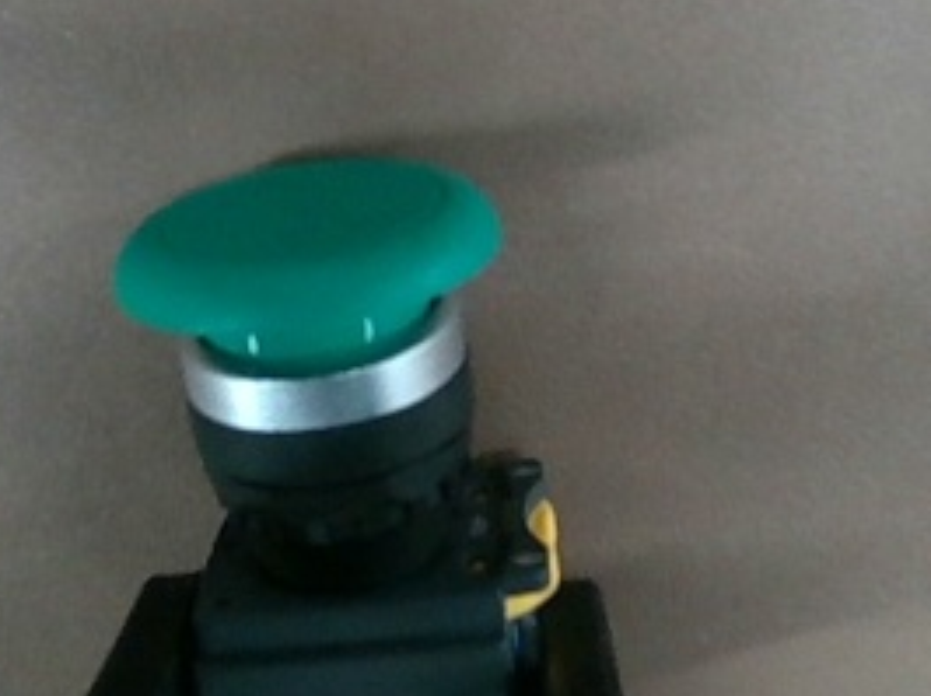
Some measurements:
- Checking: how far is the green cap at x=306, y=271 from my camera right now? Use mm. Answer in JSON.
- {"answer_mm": 125}
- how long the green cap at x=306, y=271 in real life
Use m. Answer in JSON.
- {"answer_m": 0.03}
